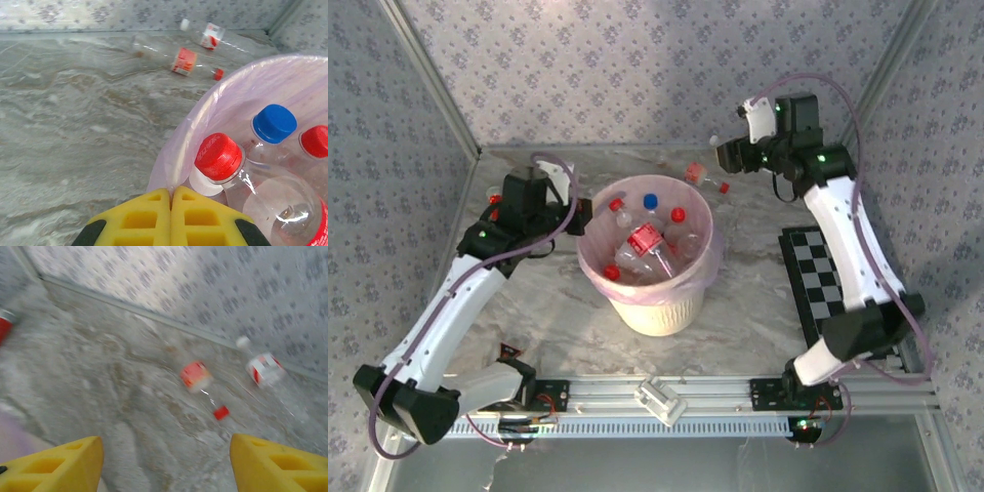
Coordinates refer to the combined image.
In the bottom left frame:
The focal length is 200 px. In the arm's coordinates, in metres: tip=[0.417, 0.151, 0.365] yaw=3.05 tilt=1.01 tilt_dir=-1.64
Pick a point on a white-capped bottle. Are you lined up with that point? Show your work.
White-capped bottle: pixel (262, 369)
Going straight down, the gripper lands at: (175, 483)
Gap right in the picture ≈ 0.194 m
Gap up in the picture ≈ 0.204 m
Picture right, in the arm's axes = (cos(yaw), sin(yaw)) = (cos(3.05), sin(3.05)) = (-0.996, 0.091)
Picture up, in the arm's axes = (-sin(yaw), cos(yaw)) = (-0.091, -0.996)
Move = gap right × picture right + gap up × picture up = 0.194 × (-0.996, 0.091) + 0.204 × (-0.091, -0.996) = (-0.212, -0.186) m
Goal = tip + move = (0.417, 0.151) + (-0.212, -0.186) = (0.205, -0.035) m
Length of the move = √((-0.212)² + (-0.186)²) = 0.282 m
Lined up (within 0.02 m)? 0.282 ≥ 0.02, so no
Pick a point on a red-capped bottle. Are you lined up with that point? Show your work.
Red-capped bottle: pixel (197, 377)
Going straight down, the gripper lands at: (175, 483)
Gap right in the picture ≈ 0.056 m
Gap up in the picture ≈ 0.191 m
Picture right, in the arm's axes = (cos(yaw), sin(yaw)) = (cos(3.05), sin(3.05)) = (-0.996, 0.091)
Picture up, in the arm's axes = (-sin(yaw), cos(yaw)) = (-0.091, -0.996)
Move = gap right × picture right + gap up × picture up = 0.056 × (-0.996, 0.091) + 0.191 × (-0.091, -0.996) = (-0.073, -0.185) m
Goal = tip + move = (0.417, 0.151) + (-0.073, -0.185) = (0.344, -0.034) m
Length of the move = √((-0.073)² + (-0.185)²) = 0.199 m
Lined up (within 0.02 m)? 0.199 ≥ 0.02, so no
